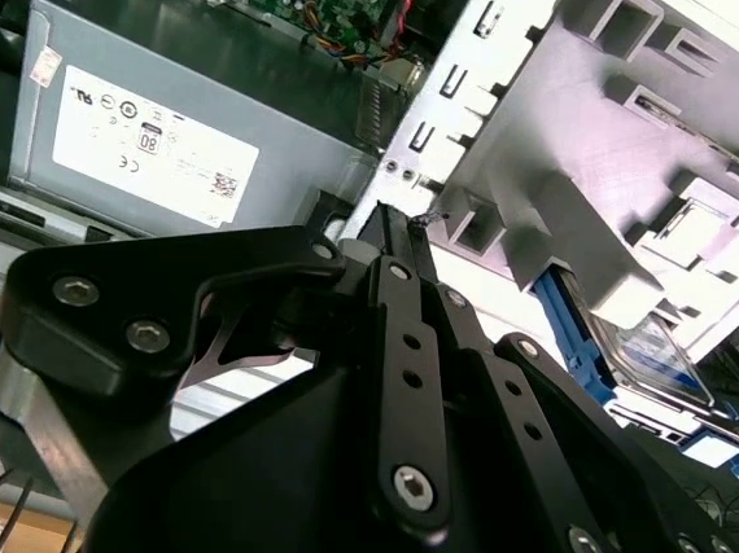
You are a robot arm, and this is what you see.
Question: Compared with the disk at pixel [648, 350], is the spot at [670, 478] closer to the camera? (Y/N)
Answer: Y

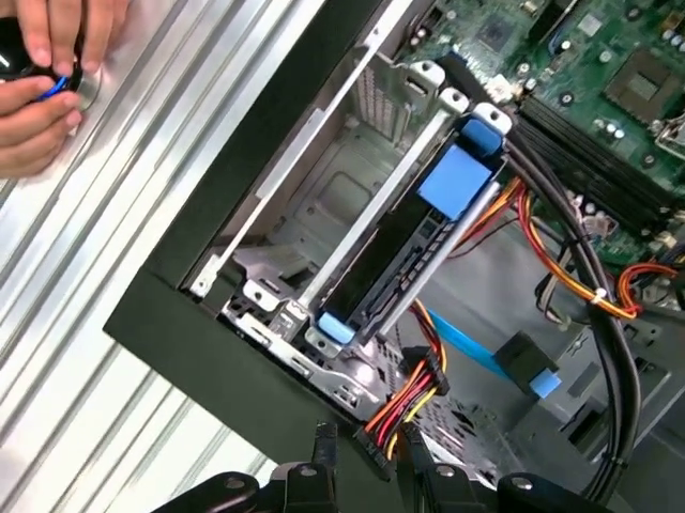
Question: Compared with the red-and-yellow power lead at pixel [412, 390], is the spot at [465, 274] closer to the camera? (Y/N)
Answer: N

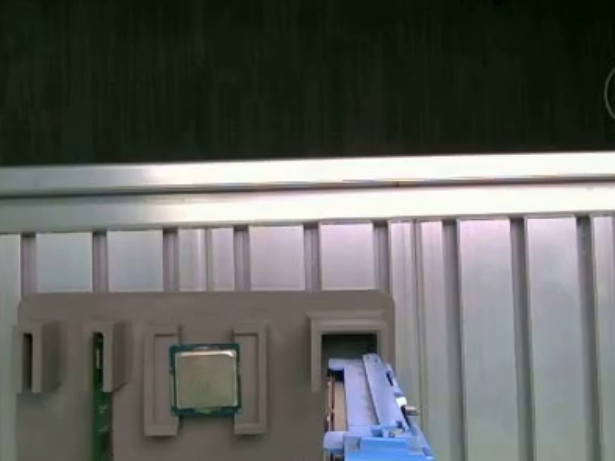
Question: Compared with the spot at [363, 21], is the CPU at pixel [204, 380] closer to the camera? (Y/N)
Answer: Y

